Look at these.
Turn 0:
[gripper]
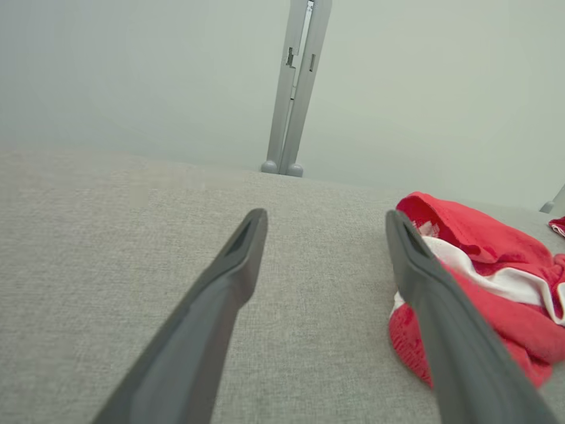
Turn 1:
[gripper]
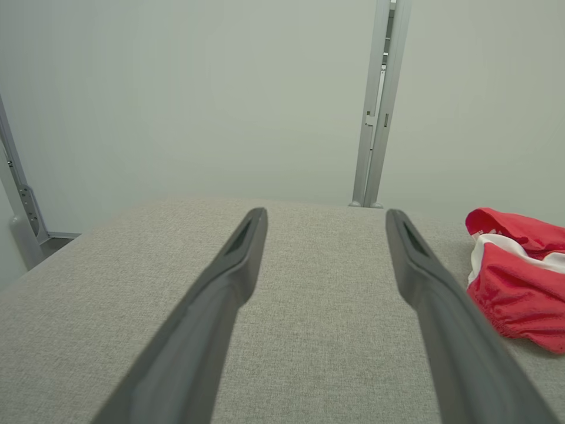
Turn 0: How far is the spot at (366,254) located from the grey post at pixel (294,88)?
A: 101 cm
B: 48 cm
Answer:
B
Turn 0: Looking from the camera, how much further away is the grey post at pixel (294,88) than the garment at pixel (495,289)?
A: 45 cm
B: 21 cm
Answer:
A
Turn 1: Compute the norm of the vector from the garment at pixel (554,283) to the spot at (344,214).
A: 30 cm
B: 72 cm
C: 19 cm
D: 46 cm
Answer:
A
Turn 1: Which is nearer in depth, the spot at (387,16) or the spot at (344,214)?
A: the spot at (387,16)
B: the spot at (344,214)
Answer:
B
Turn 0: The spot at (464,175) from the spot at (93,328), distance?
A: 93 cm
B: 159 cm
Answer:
A
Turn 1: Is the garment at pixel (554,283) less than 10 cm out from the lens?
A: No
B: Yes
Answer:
A
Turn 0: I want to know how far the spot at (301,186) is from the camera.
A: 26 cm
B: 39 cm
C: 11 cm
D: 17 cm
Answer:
B
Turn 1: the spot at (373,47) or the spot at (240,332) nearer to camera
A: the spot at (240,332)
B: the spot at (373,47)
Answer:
A
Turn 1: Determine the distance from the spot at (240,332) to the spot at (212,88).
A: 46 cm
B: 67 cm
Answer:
B
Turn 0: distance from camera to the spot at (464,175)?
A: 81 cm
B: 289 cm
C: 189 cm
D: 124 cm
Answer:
A
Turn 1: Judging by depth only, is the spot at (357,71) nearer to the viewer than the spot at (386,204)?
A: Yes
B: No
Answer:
A
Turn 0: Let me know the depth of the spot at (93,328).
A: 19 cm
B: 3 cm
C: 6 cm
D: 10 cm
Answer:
A
